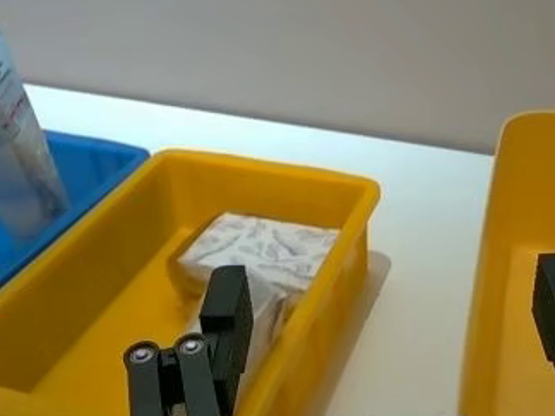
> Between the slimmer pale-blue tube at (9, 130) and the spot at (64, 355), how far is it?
15.1 cm.
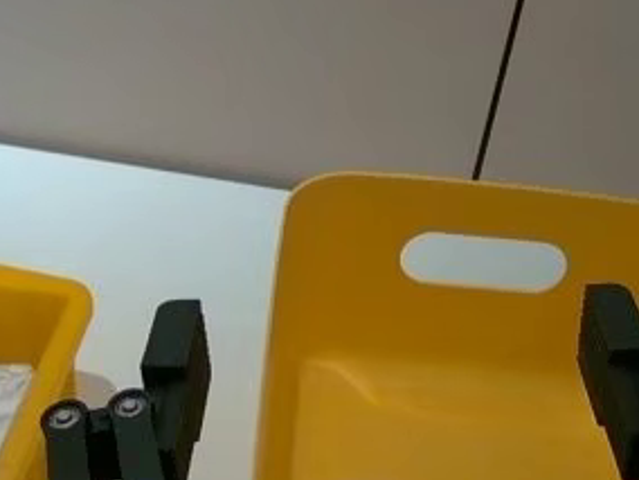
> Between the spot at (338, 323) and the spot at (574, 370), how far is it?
12.6 cm.
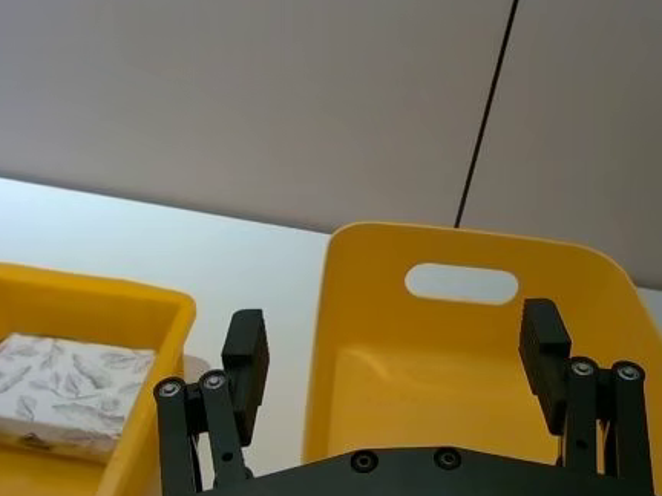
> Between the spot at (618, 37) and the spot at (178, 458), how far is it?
38.4 cm.
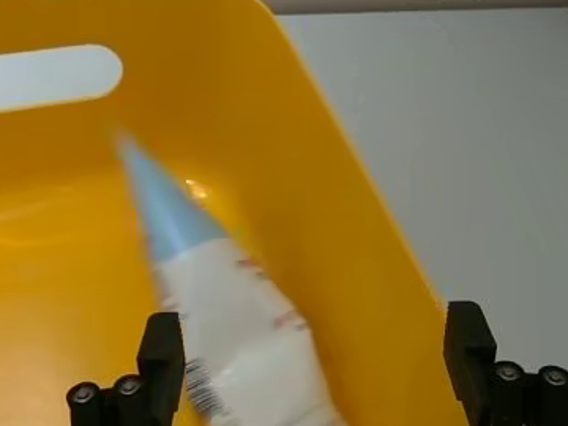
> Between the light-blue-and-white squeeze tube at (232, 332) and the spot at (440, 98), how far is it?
24.6 cm.
